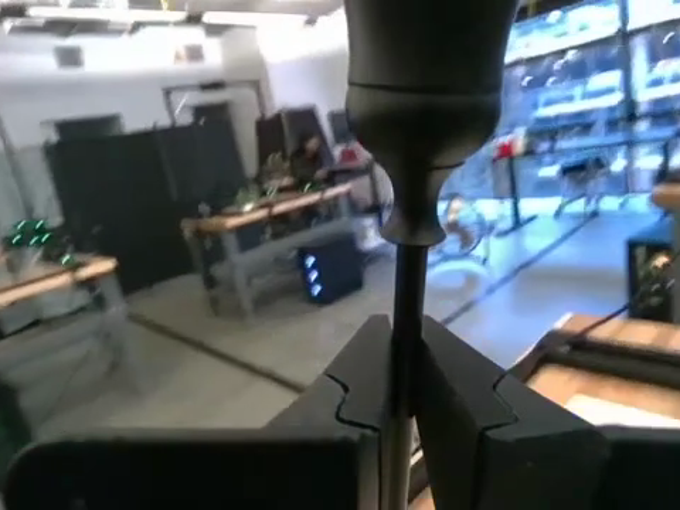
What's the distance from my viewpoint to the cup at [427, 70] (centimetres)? About 8.0 cm.
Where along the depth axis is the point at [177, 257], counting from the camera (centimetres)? Its depth is about 499.6 cm.
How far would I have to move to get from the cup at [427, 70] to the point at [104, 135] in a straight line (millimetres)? ~5123 mm
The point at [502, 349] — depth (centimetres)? 261.7 cm from the camera.
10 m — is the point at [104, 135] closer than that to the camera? Yes.
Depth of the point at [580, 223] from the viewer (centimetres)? About 483.3 cm from the camera.
